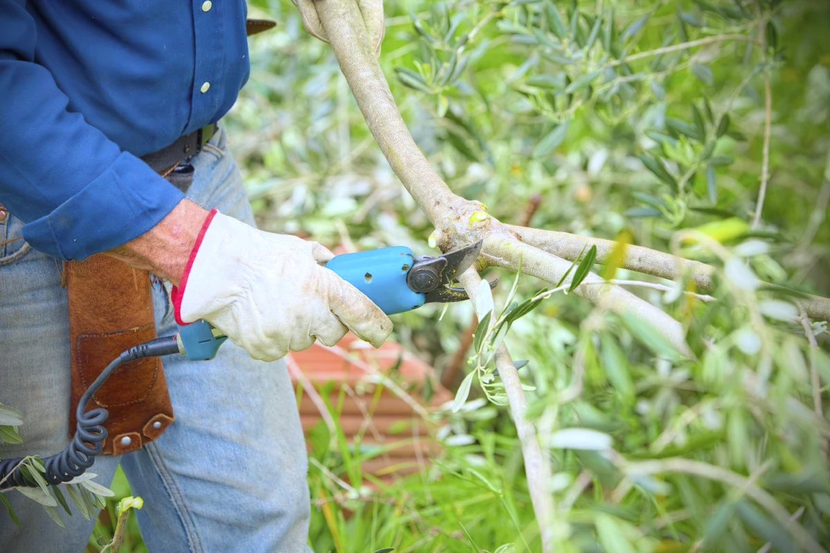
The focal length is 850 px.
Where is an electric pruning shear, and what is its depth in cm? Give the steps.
Pixel: (375, 283)
Opposite edges: (178, 340), (477, 258)
Span in pixels = √((477 - 178)² + (340 - 258)²) = 310 px
Actual span ≈ 29.8 cm
Depth = focal length × actual span / span in pixels = 850 × 29.8 / 310 = 81.7 cm
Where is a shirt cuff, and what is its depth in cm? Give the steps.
Pixel: (104, 211)
Opposite edges: (32, 246), (166, 182)
Span in pixels = √((166 - 32)² + (246 - 182)²) = 148 px
Actual span ≈ 13.1 cm
Depth = focal length × actual span / span in pixels = 850 × 13.1 / 148 = 75.2 cm
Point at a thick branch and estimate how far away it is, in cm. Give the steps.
Pixel: (585, 289)
Opposite edges: (485, 240), (693, 354)
Span in pixels = √((693 - 485)² + (354 - 240)²) = 237 px
Actual span ≈ 19.9 cm
Depth = focal length × actual span / span in pixels = 850 × 19.9 / 237 = 71.4 cm
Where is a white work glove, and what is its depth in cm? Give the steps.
Pixel: (270, 291)
Opposite edges: (187, 265), (390, 331)
Span in pixels = √((390 - 187)² + (331 - 265)²) = 213 px
Actual span ≈ 19.7 cm
Depth = focal length × actual span / span in pixels = 850 × 19.7 / 213 = 78.6 cm
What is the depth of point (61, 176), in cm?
73.4
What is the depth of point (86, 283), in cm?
82.3
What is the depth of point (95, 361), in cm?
84.3
